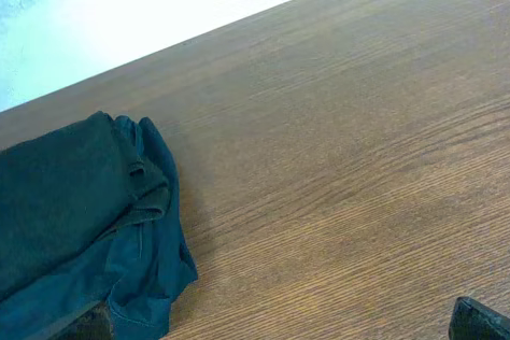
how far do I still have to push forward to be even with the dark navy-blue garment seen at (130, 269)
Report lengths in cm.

I'd say 12.3 cm.

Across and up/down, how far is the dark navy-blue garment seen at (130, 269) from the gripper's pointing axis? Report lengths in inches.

The in-plane displacement from the gripper axis to the dark navy-blue garment seen at (130, 269) amounts to 4.2 in left and 3.2 in down.

